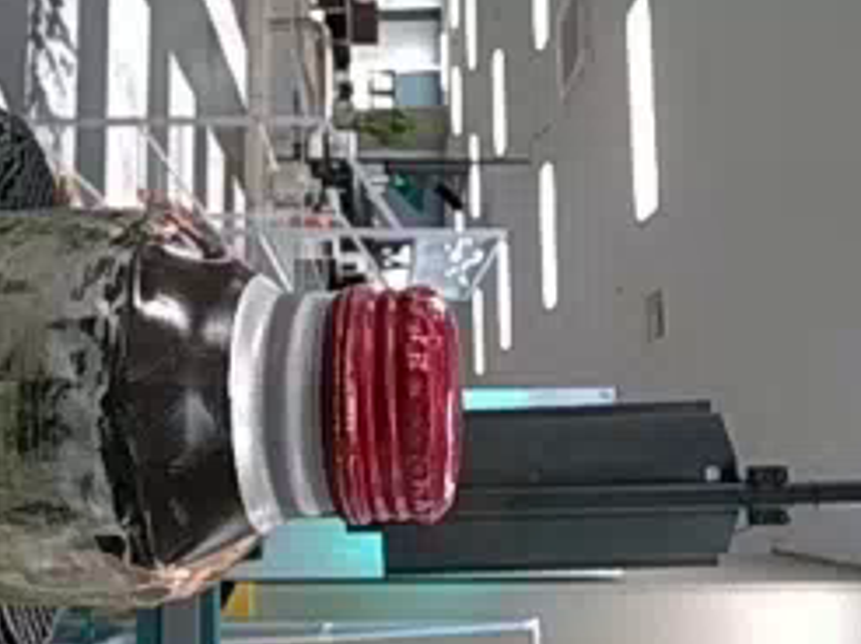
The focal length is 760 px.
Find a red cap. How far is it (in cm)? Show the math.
Position in the image: (393, 425)
Edge pixels: (393, 292), (393, 519)
Span in the image = 519 - 292 = 227 px
Physical span ≈ 3.9 cm
Depth = focal length · physical span / span in the image = 760 · 3.9 / 227 = 13.1 cm
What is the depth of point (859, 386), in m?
2.525
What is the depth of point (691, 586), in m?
2.201
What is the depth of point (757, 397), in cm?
309.2
